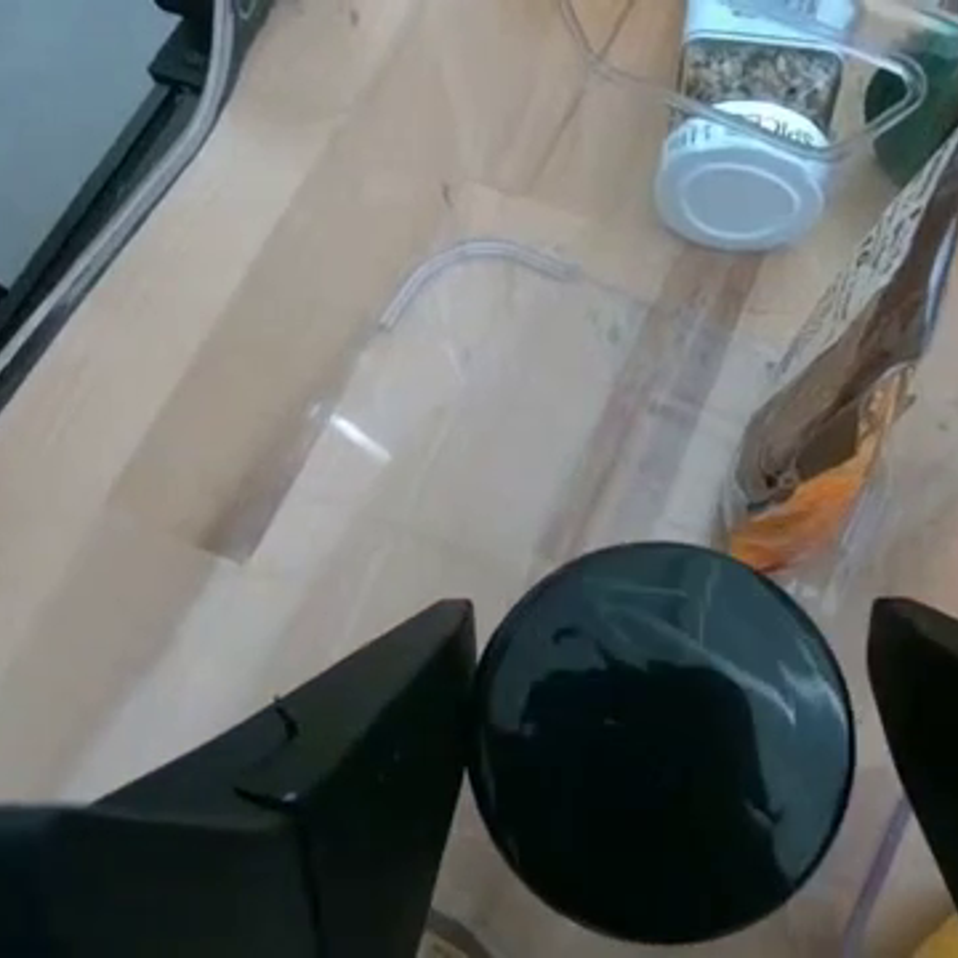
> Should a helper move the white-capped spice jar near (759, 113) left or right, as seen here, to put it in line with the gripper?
Left.
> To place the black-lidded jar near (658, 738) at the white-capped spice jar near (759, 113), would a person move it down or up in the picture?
Up.
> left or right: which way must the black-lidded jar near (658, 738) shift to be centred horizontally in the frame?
Left.
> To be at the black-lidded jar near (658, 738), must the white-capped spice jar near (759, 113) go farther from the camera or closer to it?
Closer.
